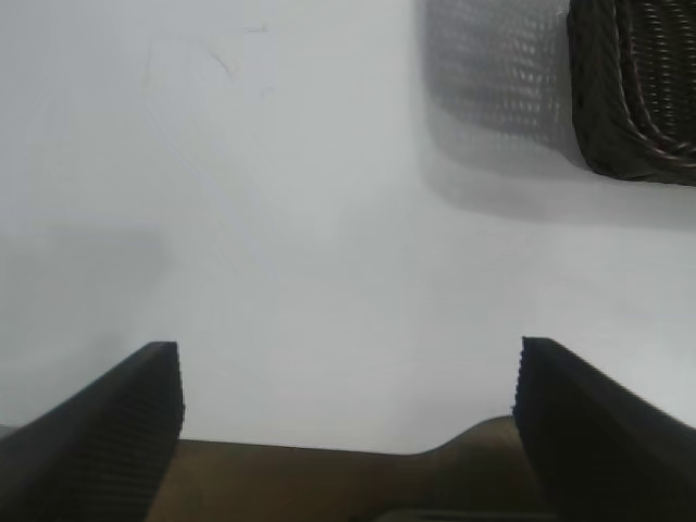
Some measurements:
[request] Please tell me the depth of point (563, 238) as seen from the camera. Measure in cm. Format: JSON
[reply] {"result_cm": 34.1}
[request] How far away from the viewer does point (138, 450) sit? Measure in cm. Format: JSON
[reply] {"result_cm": 9.2}
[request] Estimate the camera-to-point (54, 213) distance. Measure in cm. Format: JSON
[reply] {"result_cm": 32.3}
